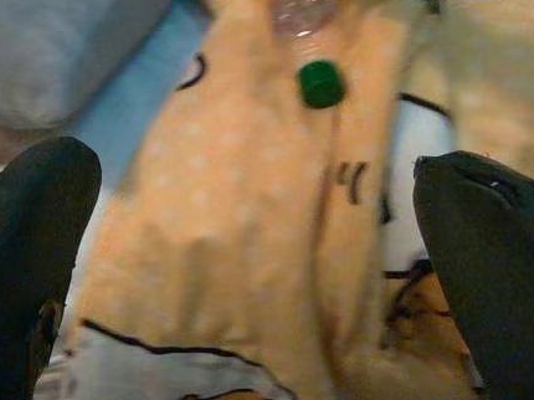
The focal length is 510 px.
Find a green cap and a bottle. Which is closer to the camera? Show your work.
Green cap: at (318, 77), depth ≈ 32.1 cm
Bottle: at (302, 3), depth ≈ 36.4 cm
Comparison: 32.1 < 36.4
Closer: green cap
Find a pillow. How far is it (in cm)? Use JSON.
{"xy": [11, 9], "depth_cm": 30.7}
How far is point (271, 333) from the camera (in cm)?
33.3
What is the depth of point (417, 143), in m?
0.31
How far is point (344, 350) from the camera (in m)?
0.35
